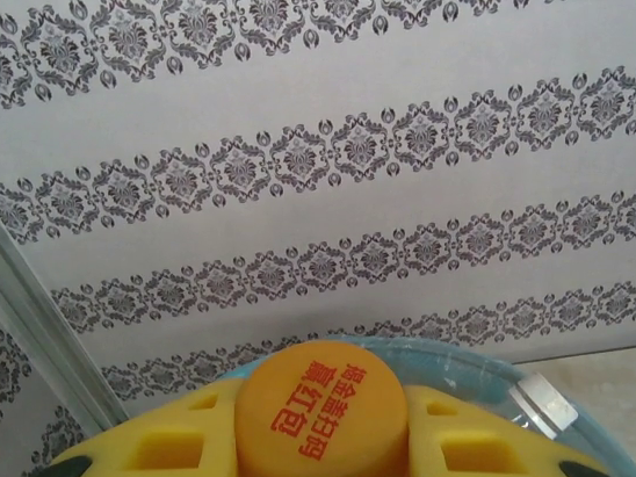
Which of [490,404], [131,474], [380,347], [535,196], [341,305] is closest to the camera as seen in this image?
[131,474]

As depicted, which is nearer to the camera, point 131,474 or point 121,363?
point 131,474

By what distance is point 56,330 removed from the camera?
0.533 metres

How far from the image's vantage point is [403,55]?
40.1 centimetres

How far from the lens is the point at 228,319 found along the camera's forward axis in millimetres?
556

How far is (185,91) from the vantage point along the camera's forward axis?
0.407 meters

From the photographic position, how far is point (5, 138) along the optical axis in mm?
422

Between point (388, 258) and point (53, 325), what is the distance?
396 mm

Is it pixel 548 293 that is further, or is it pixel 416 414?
pixel 548 293

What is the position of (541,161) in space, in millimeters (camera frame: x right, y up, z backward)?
(227, 78, -462)

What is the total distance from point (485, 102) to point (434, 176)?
0.085 meters

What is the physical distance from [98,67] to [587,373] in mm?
649

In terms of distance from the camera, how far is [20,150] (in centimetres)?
42.8

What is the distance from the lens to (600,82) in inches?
16.58

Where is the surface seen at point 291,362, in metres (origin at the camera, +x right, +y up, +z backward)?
(-0.005, -0.024, -0.088)

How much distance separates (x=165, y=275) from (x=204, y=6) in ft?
0.929

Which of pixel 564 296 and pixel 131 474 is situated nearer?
pixel 131 474

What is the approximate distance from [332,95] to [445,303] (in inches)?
11.44

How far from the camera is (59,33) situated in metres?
0.378

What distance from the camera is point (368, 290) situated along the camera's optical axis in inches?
21.36

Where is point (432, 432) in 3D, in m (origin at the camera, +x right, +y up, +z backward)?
(0.019, -0.032, -0.073)

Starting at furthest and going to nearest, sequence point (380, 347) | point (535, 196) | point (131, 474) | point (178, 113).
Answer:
point (535, 196) → point (178, 113) → point (380, 347) → point (131, 474)

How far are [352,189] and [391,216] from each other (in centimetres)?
5.5
